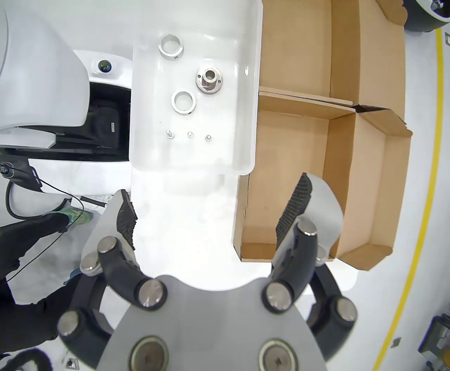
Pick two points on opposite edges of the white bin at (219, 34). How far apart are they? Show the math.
Actual size: about 19.2 cm
Edges: (132, 82), (258, 87)
Apparent size = sqrt((258 - 132)^2 + (87 - 82)^2) = 126 px
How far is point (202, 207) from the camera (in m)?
0.374
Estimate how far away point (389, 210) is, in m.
0.423
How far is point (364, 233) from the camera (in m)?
0.418
